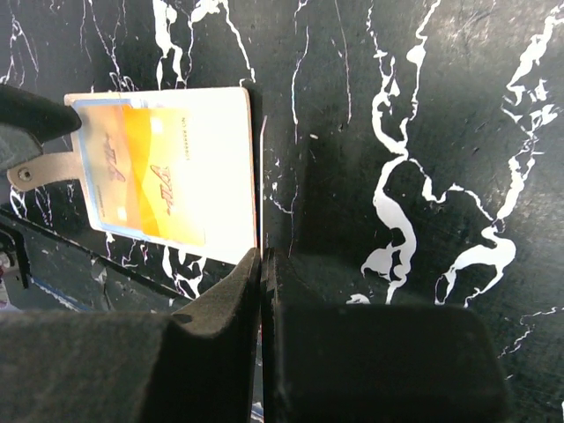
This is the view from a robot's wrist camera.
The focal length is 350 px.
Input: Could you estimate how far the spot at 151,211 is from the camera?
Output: 23.2 cm.
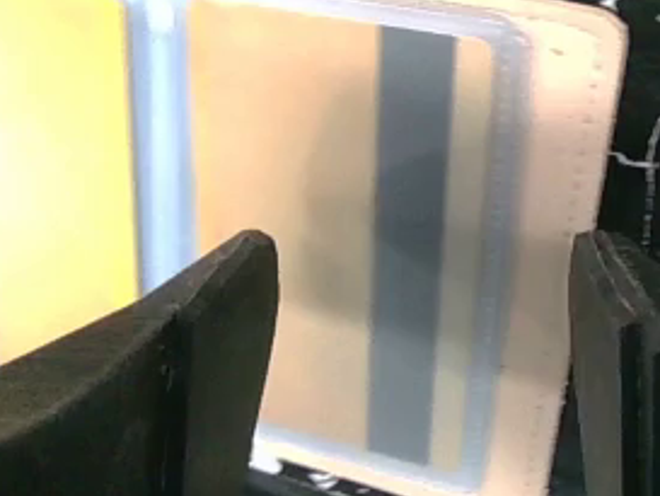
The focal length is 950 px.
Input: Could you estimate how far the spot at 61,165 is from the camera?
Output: 19.7 cm.
